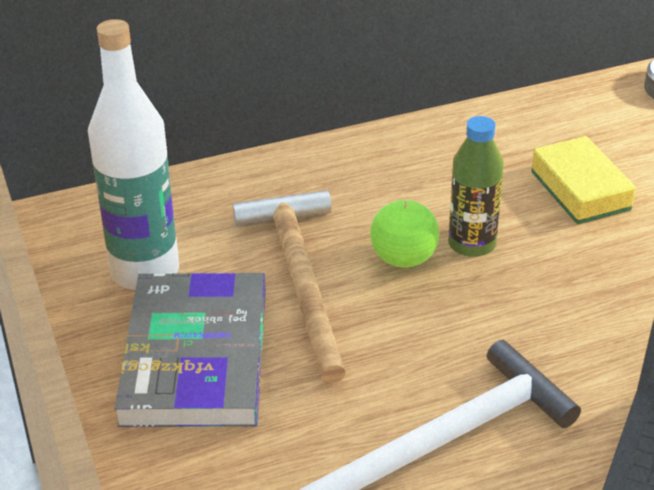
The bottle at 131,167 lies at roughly one hundred thirty-one centimetres from the camera.
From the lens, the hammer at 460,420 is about one hundred twenty-three centimetres away.
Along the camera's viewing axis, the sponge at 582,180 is one hundred fifty centimetres out.
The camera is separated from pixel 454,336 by one hundred thirty-five centimetres.
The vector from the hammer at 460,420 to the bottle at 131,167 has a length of forty-one centimetres.
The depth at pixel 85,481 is eighty-eight centimetres.
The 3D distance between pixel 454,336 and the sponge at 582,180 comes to twenty-eight centimetres.
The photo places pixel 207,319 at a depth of one hundred thirty-four centimetres.
